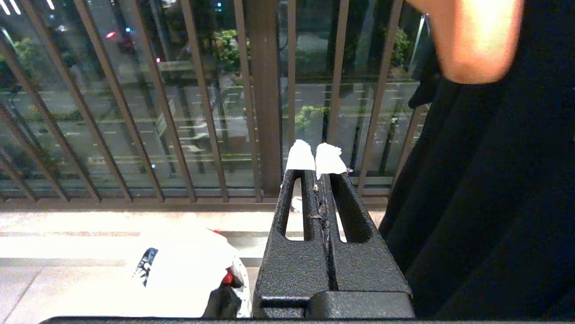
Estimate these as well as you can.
1. Is distance camera to the point at [171, 28] smaller than 50 centimetres?
A) Yes
B) No
B)
2. How far does the point at [86, 100] lie from the point of view of this shot?
A) 88.5 centimetres
B) 46.9 centimetres
A)
3. camera to the point at [124, 105] distance pls
A) 89.2 centimetres
B) 62.1 centimetres
C) 43.2 centimetres
D) 128.1 centimetres
A)
4. Quick one: the point at [270, 77] or the point at [37, 142], which is farther out from the camera?
A) the point at [270, 77]
B) the point at [37, 142]
B)
